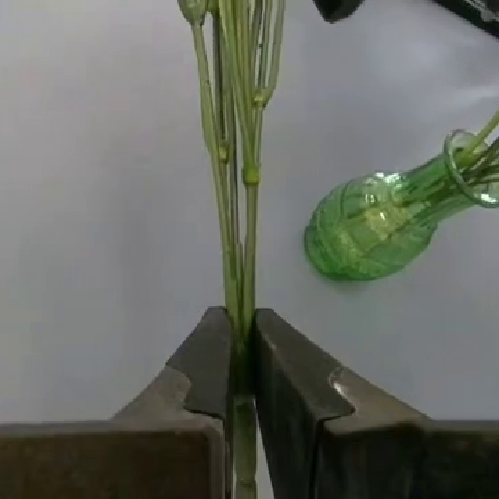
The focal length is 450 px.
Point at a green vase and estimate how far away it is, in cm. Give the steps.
Position in the image: (380, 214)
Opposite edges: (375, 173), (423, 248)
Apparent span = sqrt((423 - 375)^2 + (248 - 173)^2) = 89 px
True span ≈ 5.9 cm
Distance from the camera = focal length * true span / apparent span = 450 * 5.9 / 89 = 29.8 cm
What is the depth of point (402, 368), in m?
0.350
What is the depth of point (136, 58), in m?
0.350
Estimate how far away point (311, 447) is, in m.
0.061
